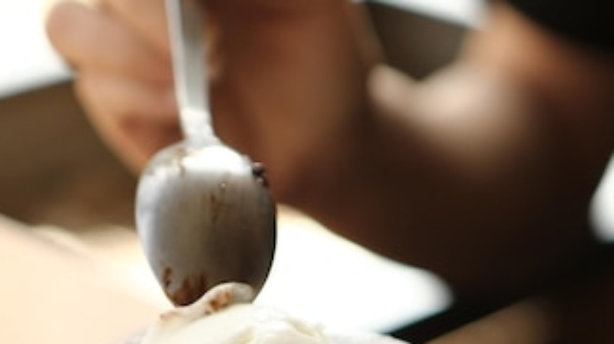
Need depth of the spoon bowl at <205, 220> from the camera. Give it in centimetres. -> roughly 49.9 cm
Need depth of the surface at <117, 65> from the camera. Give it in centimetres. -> roughly 60.0 cm
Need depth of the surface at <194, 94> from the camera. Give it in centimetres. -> roughly 54.8 cm
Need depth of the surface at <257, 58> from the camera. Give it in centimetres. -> roughly 65.6 cm
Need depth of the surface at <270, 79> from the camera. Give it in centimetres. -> roughly 65.6 cm
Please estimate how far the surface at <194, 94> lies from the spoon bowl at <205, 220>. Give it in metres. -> roughly 0.060 m
